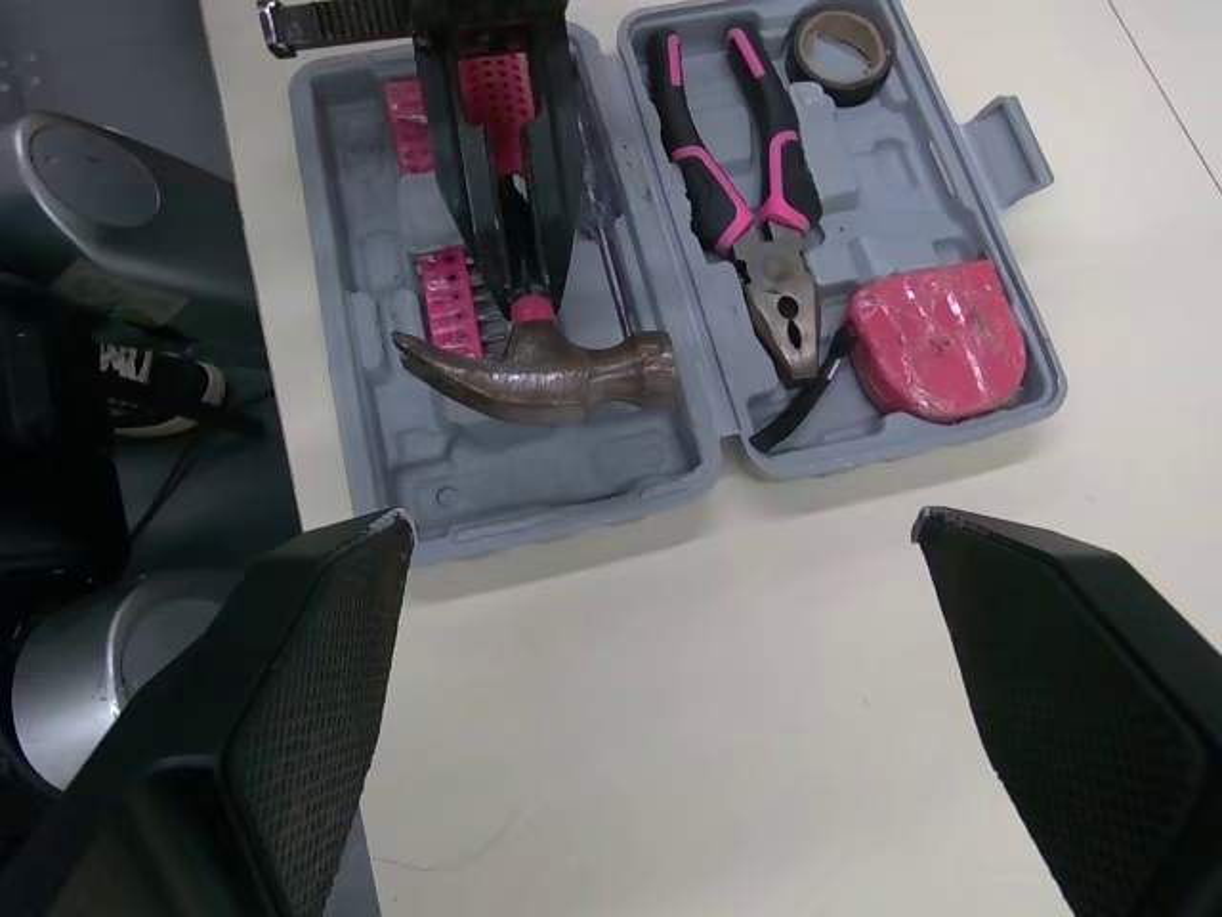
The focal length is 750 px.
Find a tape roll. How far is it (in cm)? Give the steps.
Location: (846, 90)
Edge pixels: (793, 31), (887, 78)
Span in pixels = sqrt((887 - 793)^2 + (78 - 31)^2) = 105 px
Physical span ≈ 4.2 cm
Depth = focal length * physical span / span in pixels = 750 * 4.2 / 105 = 30.0 cm
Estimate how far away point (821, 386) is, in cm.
26.0
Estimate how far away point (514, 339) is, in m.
0.198
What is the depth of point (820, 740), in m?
0.237
